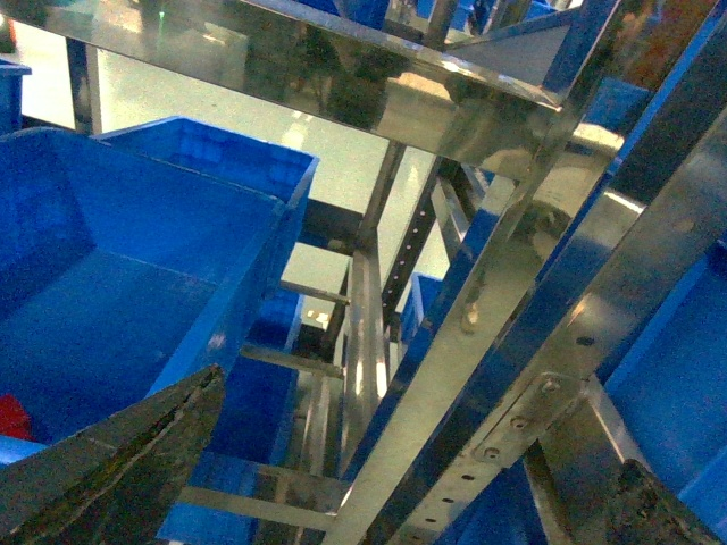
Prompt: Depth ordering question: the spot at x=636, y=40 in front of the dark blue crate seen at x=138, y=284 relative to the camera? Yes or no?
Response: Yes

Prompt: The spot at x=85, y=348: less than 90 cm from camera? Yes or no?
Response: Yes

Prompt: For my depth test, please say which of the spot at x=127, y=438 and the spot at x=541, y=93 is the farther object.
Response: The spot at x=541, y=93

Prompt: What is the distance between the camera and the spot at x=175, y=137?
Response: 93.3 cm

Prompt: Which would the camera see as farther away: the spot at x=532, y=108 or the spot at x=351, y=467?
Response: The spot at x=351, y=467

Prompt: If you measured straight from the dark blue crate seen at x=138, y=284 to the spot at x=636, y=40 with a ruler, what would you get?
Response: 62.9 cm

